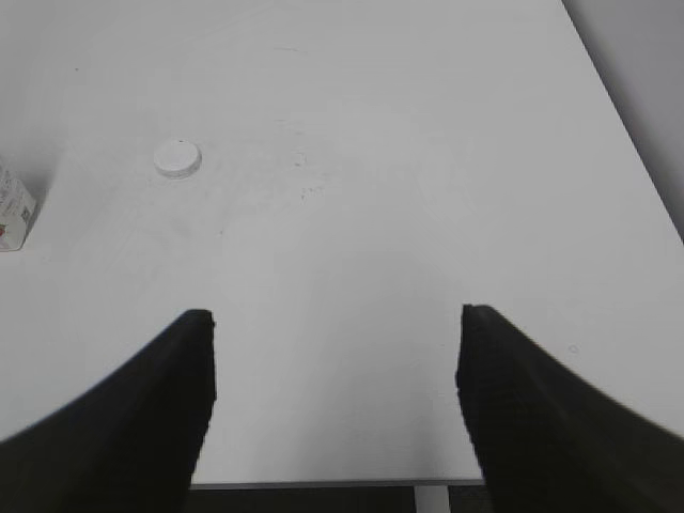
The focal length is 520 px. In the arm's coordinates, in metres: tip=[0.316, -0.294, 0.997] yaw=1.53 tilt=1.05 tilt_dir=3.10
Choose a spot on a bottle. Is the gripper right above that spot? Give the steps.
Bottle: at (17, 203)
Where the gripper would land: (329, 507)
Error right in the image ≈ -0.234 m
Error up in the image ≈ 0.207 m
Image right, in the arm's axes = (cos(yaw), sin(yaw)) = (cos(1.53), sin(1.53)) = (0.041, 0.999)
Image up, in the arm's axes = (-sin(yaw), cos(yaw)) = (-0.999, 0.041)
Move = error right * image right + error up * image up = -0.234 * (0.041, 0.999) + 0.207 * (-0.999, 0.041) = (-0.216, -0.225) m
Target = tip + move = (0.316, -0.294) + (-0.216, -0.225) = (0.100, -0.519) m
Distance to move = sqrt((-0.216)^2 + (-0.225)^2) = 0.312 m
Lined up (within 0.02 m)? 0.312 >= 0.02, so no
